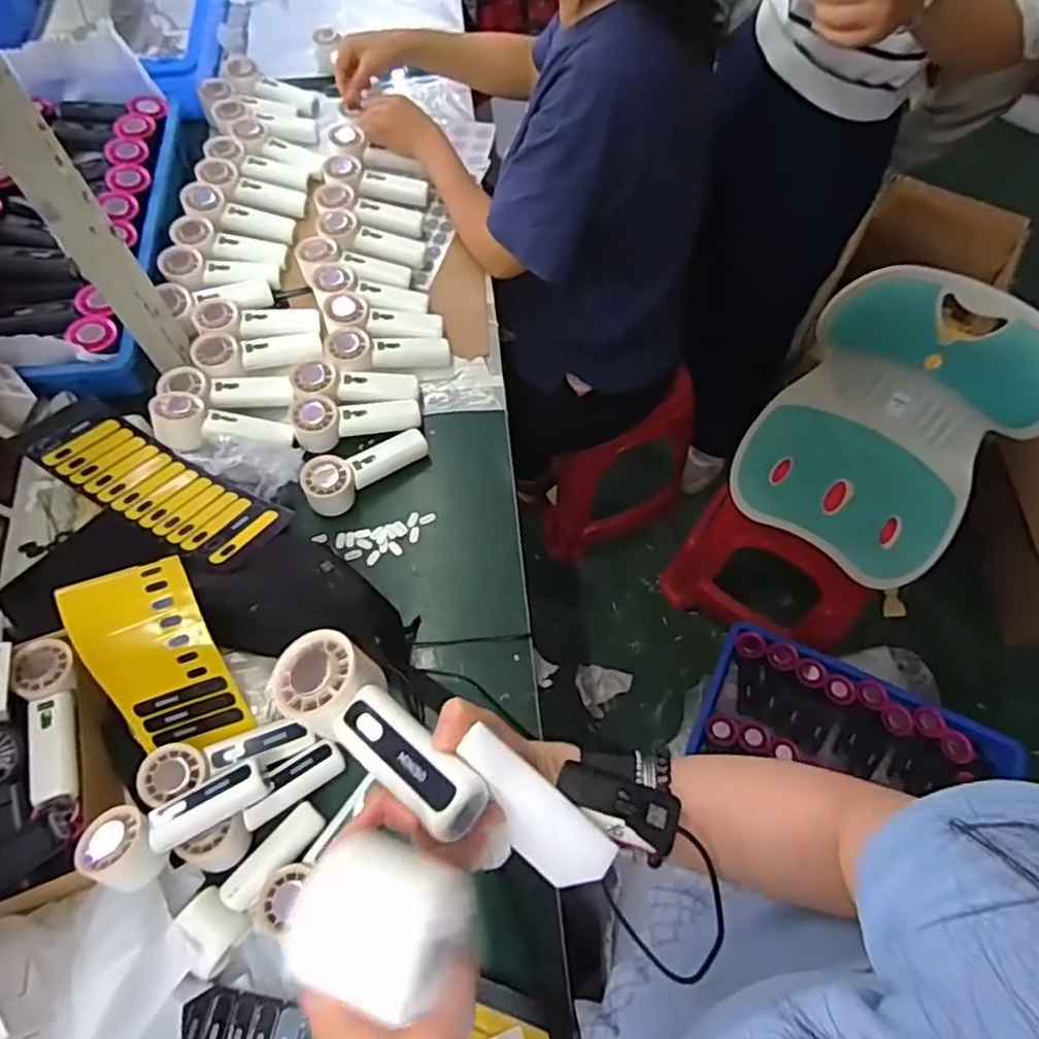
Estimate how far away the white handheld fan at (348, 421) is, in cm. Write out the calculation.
Endpoints: (293, 434), (416, 401)
Real size ≈ 15.8 cm
Size in the image = √((416 - 293)² + (434 - 401)²) = 127 px
Focal length ≈ 680 px
Depth = focal length · real size / size in the image = 680 · 15.8 / 127 = 84.6 cm
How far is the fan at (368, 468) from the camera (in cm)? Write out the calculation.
Endpoints: (302, 491), (428, 453)
Real size ≈ 16.0 cm
Size in the image = √((428 - 302)² + (491 - 453)²) = 132 px
Depth = focal length · real size / size in the image = 680 · 16.0 / 132 = 82.4 cm
